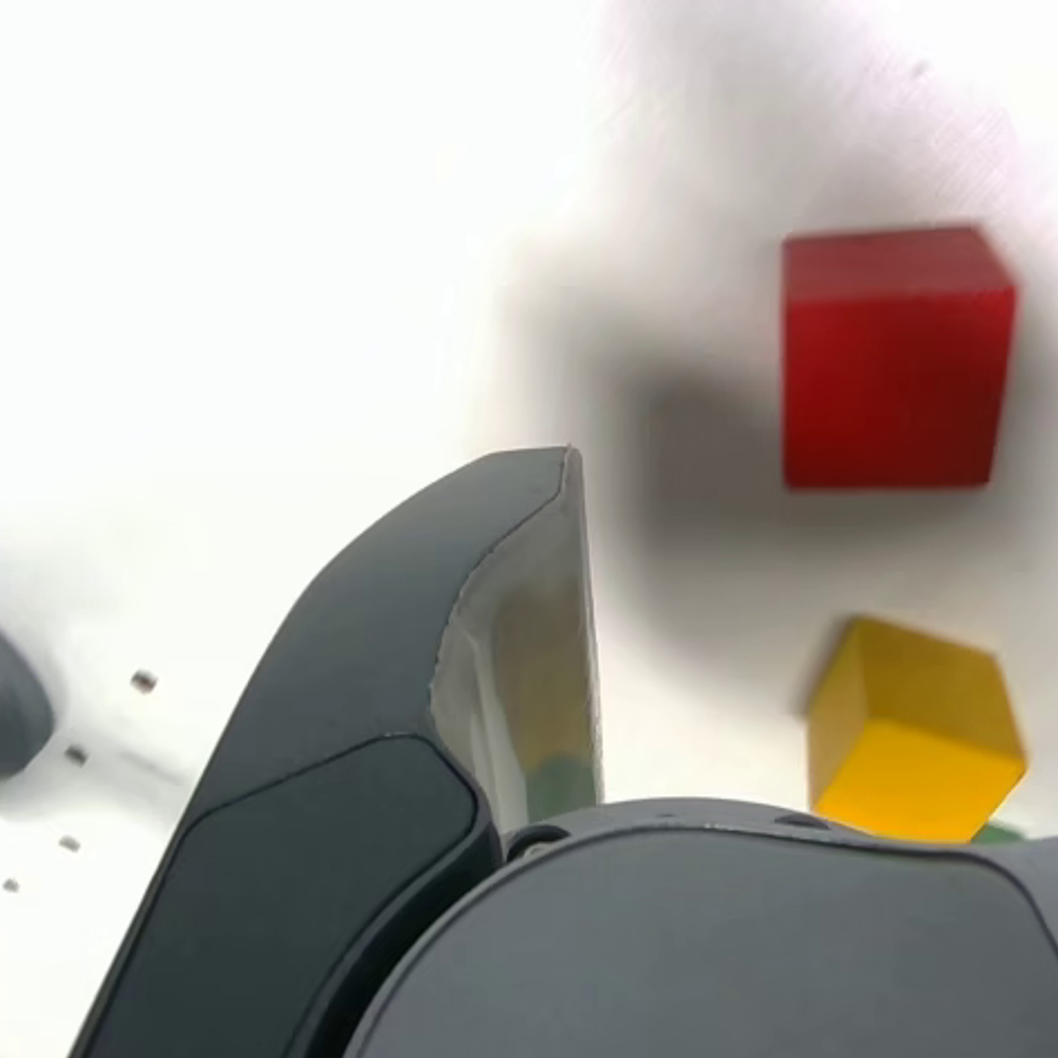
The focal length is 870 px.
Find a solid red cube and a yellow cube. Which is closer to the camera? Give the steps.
Solid red cube: pixel (898, 318), depth ~ 15.1 cm
Yellow cube: pixel (914, 737), depth ~ 20.7 cm
Compare the depths: 15.1 < 20.7
Answer: solid red cube
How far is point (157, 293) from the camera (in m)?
0.223
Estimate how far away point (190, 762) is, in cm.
33.6
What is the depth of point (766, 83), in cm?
17.1
